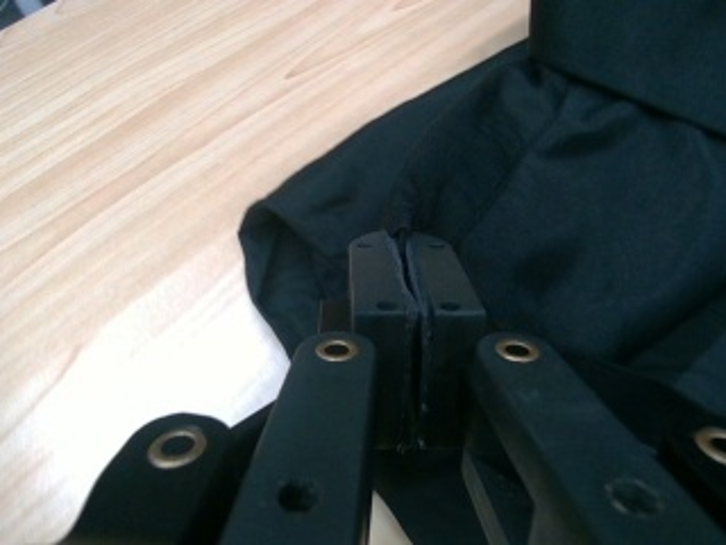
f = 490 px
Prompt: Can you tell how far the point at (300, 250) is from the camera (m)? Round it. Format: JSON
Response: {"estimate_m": 0.20}

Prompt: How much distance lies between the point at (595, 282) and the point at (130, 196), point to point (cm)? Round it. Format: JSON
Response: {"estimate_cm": 20}

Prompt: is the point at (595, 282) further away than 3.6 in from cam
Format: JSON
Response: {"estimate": true}

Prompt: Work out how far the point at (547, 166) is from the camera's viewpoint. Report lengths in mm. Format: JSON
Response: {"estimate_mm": 204}

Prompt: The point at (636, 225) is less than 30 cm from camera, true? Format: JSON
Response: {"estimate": true}

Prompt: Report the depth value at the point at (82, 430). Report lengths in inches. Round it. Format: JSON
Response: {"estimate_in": 7}

